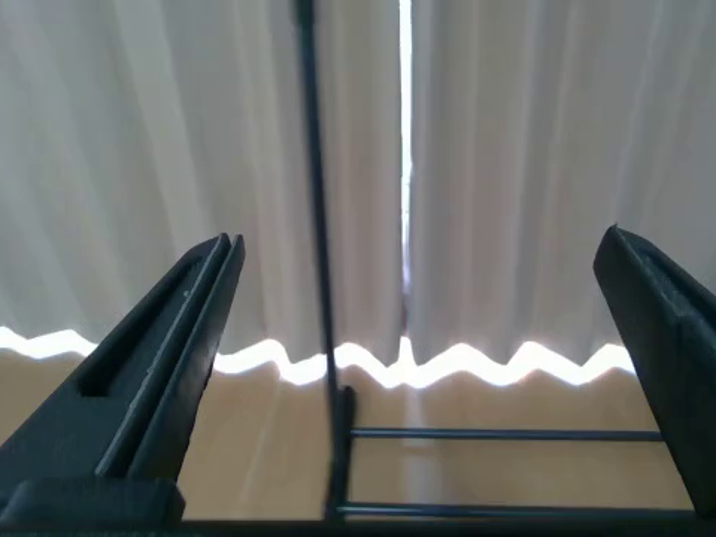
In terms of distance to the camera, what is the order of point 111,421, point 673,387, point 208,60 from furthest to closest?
point 208,60 > point 673,387 > point 111,421

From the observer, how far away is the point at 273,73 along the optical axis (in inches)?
30.71

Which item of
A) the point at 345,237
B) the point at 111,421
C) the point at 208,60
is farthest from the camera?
the point at 345,237

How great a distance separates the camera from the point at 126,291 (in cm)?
110.3

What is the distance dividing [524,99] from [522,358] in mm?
572

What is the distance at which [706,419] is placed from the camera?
12.5cm

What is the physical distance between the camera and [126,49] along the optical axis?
844 millimetres

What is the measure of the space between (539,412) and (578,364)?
0.502 ft

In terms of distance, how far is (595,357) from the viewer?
3.441 ft

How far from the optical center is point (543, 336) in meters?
1.055

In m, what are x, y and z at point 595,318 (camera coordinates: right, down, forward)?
(0.489, 0.102, 0.984)

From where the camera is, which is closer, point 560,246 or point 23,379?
point 560,246

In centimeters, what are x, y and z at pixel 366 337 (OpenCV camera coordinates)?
(1.8, 15.3, 110.0)

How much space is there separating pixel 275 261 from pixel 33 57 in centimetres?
53.7

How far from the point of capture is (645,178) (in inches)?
32.89

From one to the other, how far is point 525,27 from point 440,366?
0.689 meters

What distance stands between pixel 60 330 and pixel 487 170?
3.455 feet

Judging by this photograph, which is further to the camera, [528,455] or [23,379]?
[23,379]

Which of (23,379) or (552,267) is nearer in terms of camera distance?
(552,267)

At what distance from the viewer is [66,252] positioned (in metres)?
1.068

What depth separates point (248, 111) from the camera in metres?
0.848

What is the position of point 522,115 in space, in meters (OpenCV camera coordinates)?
(0.267, -0.250, 0.782)

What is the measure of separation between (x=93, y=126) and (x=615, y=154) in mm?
923
